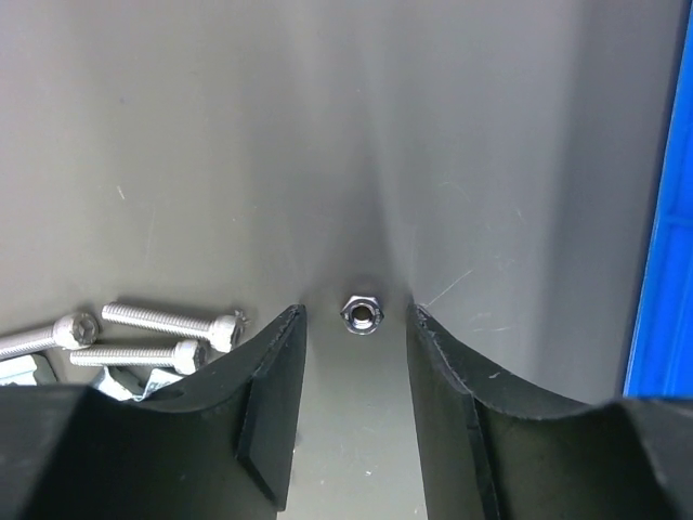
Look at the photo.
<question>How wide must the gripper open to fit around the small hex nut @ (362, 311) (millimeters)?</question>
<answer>15mm</answer>
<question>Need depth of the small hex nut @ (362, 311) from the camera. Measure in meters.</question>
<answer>0.150m</answer>
